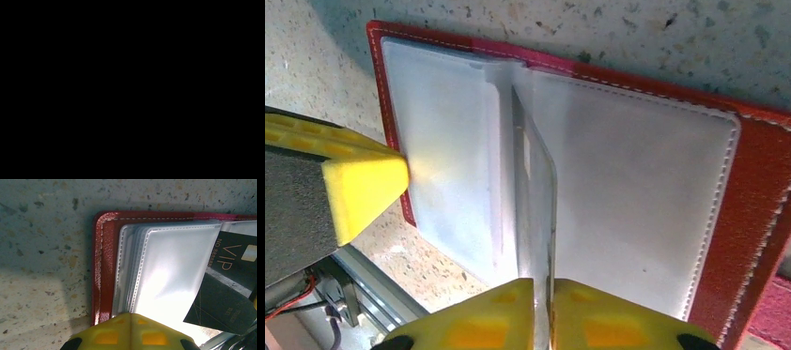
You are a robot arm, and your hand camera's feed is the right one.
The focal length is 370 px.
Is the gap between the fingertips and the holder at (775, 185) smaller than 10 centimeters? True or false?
true

